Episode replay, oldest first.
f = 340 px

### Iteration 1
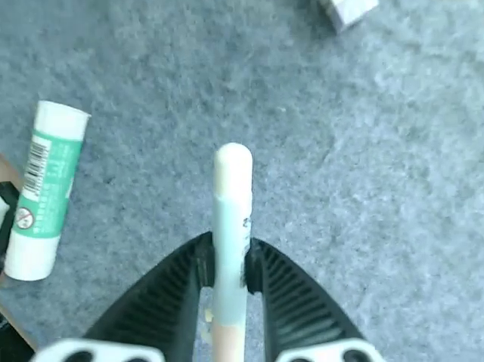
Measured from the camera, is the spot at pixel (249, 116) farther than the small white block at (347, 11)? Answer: Yes.
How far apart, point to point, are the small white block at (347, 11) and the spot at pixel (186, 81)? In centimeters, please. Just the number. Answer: 7.3
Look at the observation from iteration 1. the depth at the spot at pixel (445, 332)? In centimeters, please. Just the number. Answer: 17.7

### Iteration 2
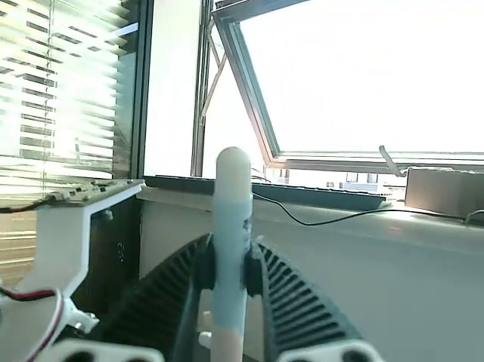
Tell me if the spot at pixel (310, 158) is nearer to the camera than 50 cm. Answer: No.
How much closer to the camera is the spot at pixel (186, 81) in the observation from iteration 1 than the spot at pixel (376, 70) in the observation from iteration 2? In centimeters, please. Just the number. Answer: 62.9
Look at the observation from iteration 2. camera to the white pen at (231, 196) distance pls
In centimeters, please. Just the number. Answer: 11.5

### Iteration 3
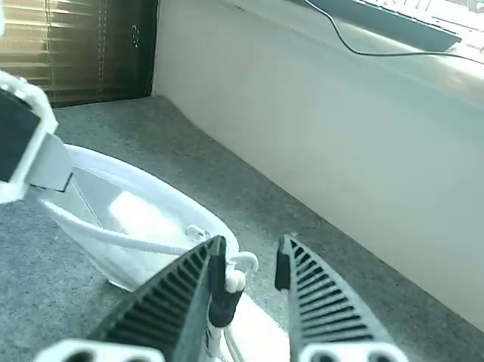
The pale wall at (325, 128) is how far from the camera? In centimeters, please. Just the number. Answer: 48.1
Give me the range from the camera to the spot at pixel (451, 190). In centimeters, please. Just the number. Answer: 39.4
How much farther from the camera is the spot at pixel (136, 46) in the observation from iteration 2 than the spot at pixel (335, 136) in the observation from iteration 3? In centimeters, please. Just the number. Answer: 25.7

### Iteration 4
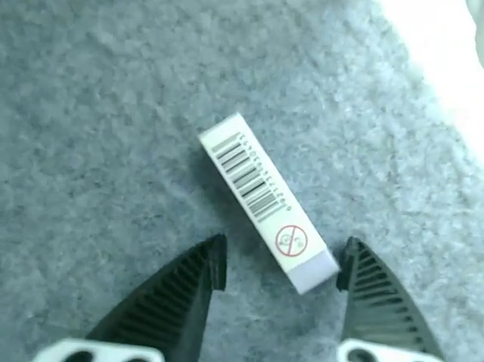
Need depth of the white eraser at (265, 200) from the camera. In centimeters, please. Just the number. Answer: 10.7
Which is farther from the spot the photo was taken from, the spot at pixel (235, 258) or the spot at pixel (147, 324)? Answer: spot at pixel (235, 258)

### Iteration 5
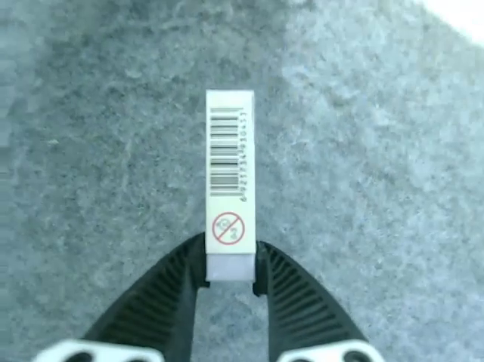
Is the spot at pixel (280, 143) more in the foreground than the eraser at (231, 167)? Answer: No.

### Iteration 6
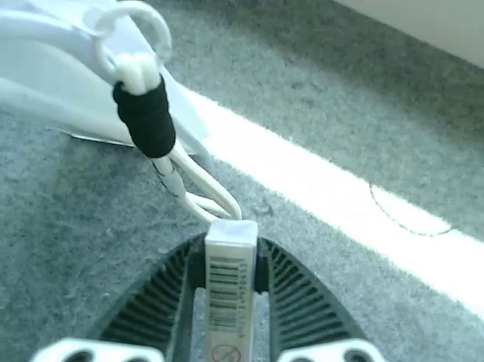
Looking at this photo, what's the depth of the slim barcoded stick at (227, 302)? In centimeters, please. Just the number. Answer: 12.2
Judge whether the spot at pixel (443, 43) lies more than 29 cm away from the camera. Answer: Yes.
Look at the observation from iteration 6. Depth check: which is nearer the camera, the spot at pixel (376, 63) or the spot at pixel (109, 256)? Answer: spot at pixel (109, 256)
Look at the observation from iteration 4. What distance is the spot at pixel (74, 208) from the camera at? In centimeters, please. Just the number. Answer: 11.9
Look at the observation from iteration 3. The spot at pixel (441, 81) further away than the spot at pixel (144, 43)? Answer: No.
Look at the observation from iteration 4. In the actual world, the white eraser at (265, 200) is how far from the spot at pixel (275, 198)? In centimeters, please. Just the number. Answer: 0.3
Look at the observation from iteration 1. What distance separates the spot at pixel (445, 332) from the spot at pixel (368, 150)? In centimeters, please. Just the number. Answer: 10.5
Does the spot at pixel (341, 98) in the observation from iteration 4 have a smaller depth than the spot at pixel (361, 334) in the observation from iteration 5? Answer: No.
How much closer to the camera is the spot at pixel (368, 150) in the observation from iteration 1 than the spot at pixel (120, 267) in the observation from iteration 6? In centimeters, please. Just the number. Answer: 8.7
